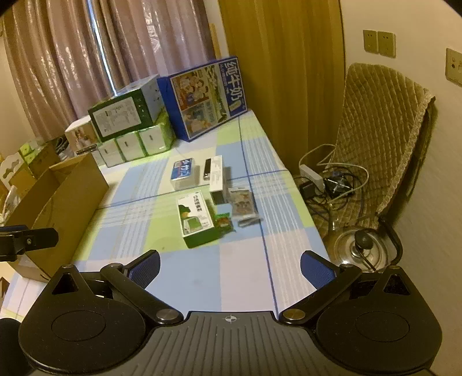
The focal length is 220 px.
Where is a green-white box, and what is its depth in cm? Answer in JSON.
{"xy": [198, 229], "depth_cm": 36.0}
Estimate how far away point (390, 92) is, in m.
0.481
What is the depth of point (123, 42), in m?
1.131
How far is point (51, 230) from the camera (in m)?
0.159
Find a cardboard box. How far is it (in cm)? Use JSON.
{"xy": [63, 200], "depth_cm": 38.9}
